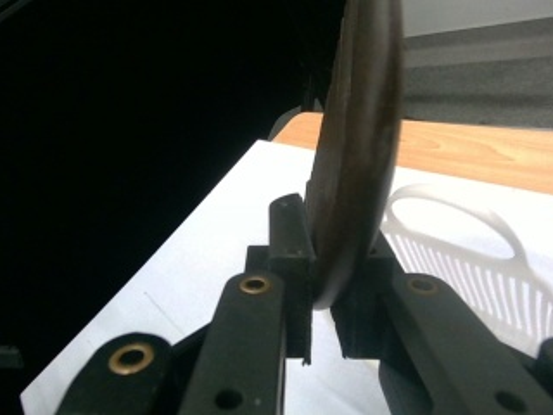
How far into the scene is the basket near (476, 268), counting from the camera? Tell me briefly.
Estimated at 237 millimeters.

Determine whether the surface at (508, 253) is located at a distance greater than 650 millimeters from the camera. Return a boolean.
false

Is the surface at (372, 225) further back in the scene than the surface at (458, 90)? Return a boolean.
false

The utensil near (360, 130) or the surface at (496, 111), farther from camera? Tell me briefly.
the surface at (496, 111)

